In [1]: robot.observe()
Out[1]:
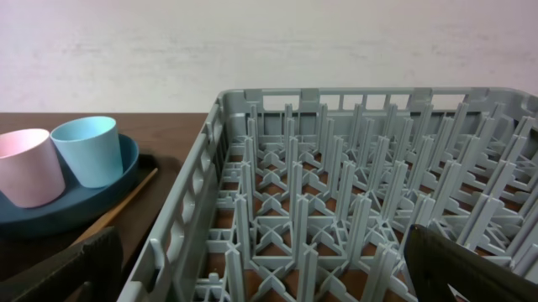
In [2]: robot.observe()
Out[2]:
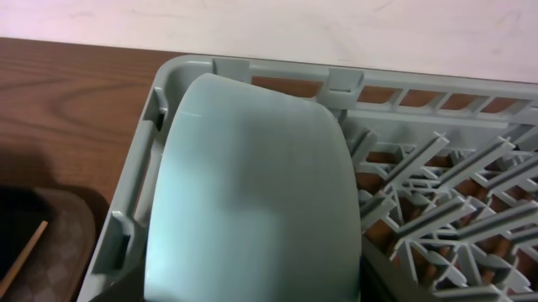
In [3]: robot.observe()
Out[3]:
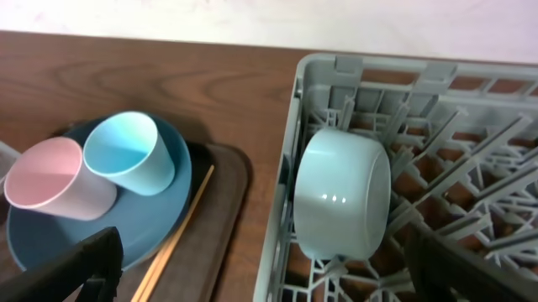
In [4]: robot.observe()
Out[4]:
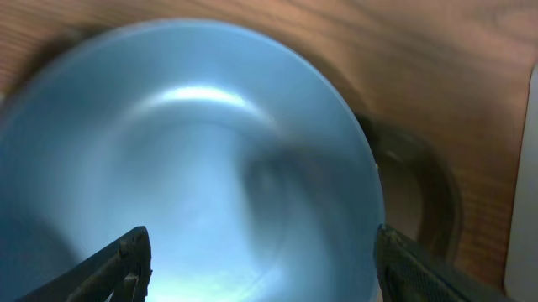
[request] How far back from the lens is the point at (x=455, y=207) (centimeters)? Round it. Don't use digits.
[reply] fifteen centimetres
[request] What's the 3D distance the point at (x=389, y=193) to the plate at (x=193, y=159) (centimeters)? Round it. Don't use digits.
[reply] thirteen centimetres
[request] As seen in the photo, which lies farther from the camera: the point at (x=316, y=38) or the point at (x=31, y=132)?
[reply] the point at (x=316, y=38)
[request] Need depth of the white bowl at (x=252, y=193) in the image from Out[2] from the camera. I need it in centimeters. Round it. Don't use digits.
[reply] seven centimetres
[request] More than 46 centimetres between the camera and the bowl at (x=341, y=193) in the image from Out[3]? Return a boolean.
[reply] false
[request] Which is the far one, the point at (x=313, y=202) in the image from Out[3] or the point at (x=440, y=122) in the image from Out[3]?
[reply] the point at (x=440, y=122) in the image from Out[3]
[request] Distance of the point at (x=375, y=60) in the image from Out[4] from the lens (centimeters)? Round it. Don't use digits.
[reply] nineteen centimetres
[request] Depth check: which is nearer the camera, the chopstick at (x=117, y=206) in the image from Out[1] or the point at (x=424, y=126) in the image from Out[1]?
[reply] the chopstick at (x=117, y=206) in the image from Out[1]
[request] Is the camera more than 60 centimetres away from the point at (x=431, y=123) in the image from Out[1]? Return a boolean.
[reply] false
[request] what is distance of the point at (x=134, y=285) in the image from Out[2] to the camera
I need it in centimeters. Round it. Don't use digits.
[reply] seven centimetres
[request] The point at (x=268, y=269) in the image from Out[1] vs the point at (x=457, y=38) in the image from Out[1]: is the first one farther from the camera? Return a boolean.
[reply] false
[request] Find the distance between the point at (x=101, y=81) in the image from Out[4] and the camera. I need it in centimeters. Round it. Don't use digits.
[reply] sixteen centimetres
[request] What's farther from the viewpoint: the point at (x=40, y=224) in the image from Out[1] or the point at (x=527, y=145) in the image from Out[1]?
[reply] the point at (x=527, y=145) in the image from Out[1]
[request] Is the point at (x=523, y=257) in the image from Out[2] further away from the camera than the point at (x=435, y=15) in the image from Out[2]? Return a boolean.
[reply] false
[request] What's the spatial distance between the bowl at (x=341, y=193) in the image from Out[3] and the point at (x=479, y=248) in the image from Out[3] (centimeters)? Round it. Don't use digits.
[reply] twenty centimetres
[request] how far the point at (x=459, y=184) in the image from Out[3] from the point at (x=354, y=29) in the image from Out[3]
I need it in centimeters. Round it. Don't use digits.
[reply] twenty-six centimetres
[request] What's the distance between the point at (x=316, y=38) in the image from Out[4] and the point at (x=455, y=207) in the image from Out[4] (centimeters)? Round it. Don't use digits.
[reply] fourteen centimetres
